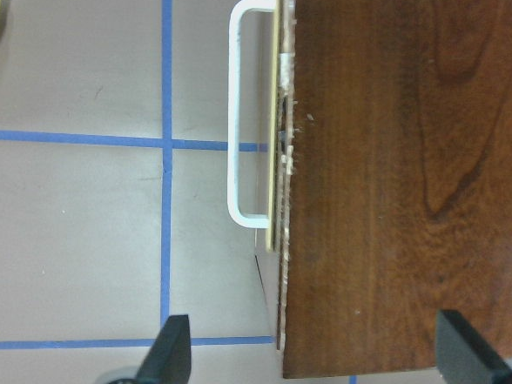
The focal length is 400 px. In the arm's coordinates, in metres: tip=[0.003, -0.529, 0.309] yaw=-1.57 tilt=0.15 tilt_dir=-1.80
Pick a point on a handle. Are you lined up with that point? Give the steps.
Handle: at (263, 4)
Where the gripper would land: (273, 236)
Error right in the picture ~ 0.001 m
Error up in the picture ~ 0.159 m
Picture right, in the arm's axes = (cos(yaw), sin(yaw)) = (cos(-1.57), sin(-1.57)) = (0.001, -1.000)
Picture up, in the arm's axes = (-sin(yaw), cos(yaw)) = (1.000, 0.001)
Move = error right * picture right + error up * picture up = 0.001 * (0.001, -1.000) + 0.159 * (1.000, 0.001) = (0.159, -0.001) m
Target = tip + move = (0.003, -0.529) + (0.159, -0.001) = (0.162, -0.530) m
Length of the move = sqrt(0.159**2 + (-0.001)**2) = 0.159 m
Lined up (within 0.02 m)? 0.159 >= 0.02, so no
